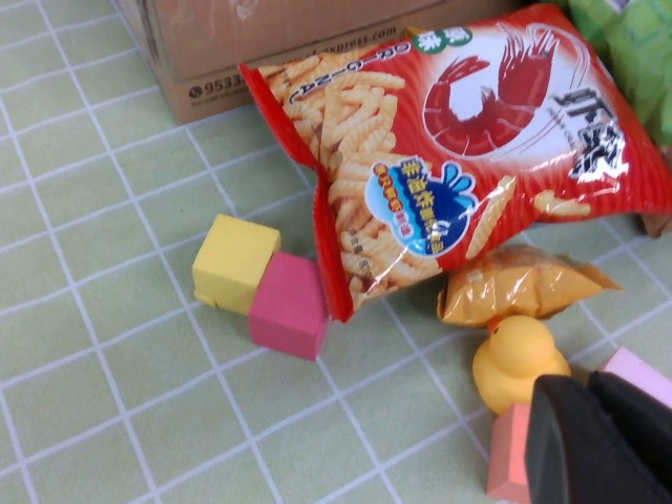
grip width for the pink cube at [289, 307] (cm):
4
Distance (the pink cube at [289, 307], the small orange packet at [520, 295]) (cm):
12
the small orange packet at [520, 295] longest visible dimension (cm):
8
